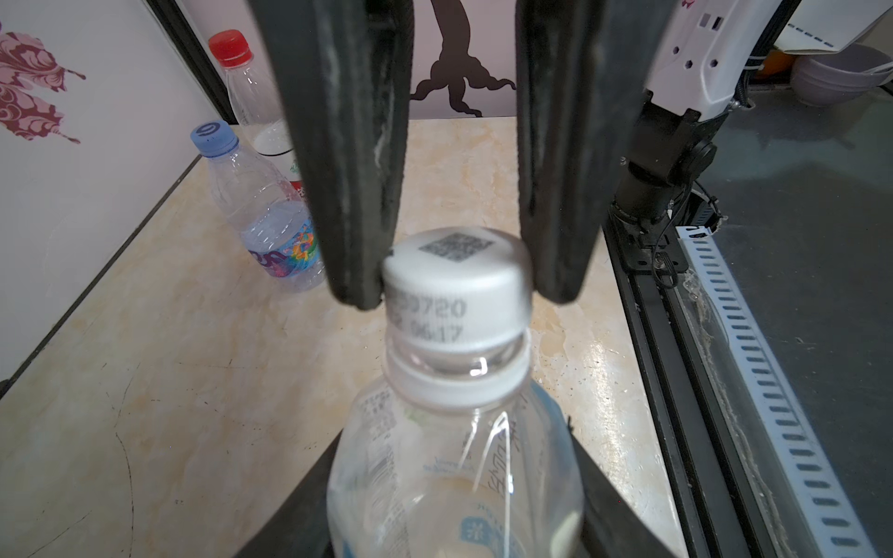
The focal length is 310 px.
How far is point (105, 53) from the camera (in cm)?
48.4
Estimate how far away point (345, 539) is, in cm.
6.2
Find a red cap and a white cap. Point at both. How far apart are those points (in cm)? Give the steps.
Red cap: at (227, 45), depth ≈ 29.1 cm
White cap: at (457, 272), depth ≈ 5.7 cm
Offset in the image plane ≈ 28.6 cm
Depth offset = 29.1 - 5.7 = 23.4 cm
Straight-line distance = √(offset in the image plane² + depth offset²) = √(28.6² + 23.4²) = 37.0 cm
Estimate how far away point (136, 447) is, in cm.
31.1
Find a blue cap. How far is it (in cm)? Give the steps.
Location: (215, 140)
Opposite edges: (204, 124), (225, 153)
Size in pixels = √((225 - 204)² + (153 - 124)²) = 36 px
Real size ≈ 3.0 cm
Depth = focal length · real size / size in pixels = 310 · 3.0 / 36 = 25.8 cm
